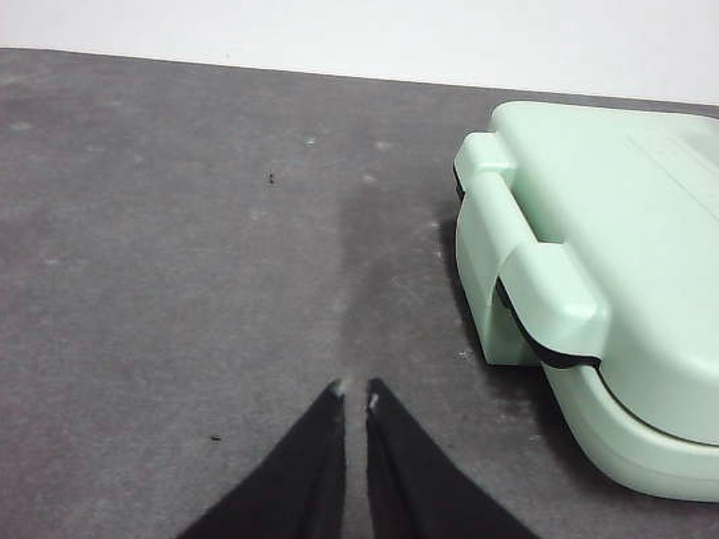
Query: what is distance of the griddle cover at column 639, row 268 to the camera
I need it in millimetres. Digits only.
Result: 230
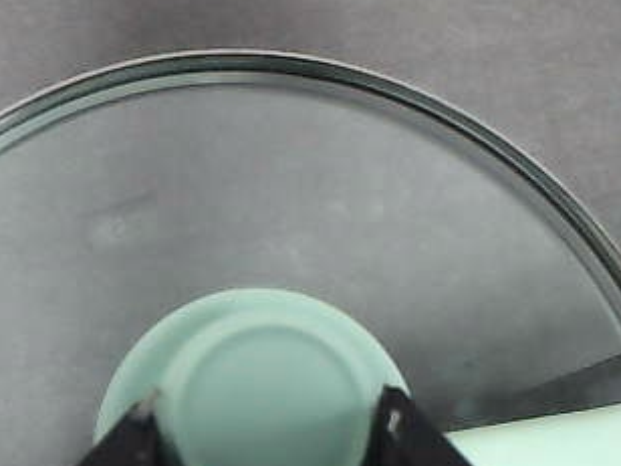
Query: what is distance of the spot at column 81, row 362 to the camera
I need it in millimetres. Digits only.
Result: 371
